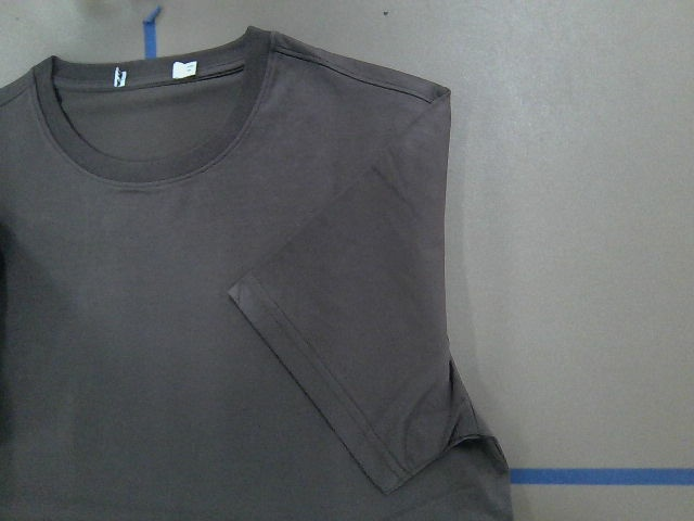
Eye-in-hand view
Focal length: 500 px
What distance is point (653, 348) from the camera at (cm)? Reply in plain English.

The estimated depth of point (653, 348) from the camera is 31.3cm.

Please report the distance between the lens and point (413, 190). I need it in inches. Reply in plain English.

Measured from the camera, point (413, 190) is 13.6in away.

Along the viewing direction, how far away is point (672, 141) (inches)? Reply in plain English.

Relative to the camera, point (672, 141) sits at a depth of 12.8in.

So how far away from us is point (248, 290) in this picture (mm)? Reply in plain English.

Relative to the camera, point (248, 290) sits at a depth of 359mm.

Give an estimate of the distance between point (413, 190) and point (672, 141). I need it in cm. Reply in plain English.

The distance separating point (413, 190) and point (672, 141) is roughly 17.0cm.

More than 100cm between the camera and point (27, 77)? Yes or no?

No.

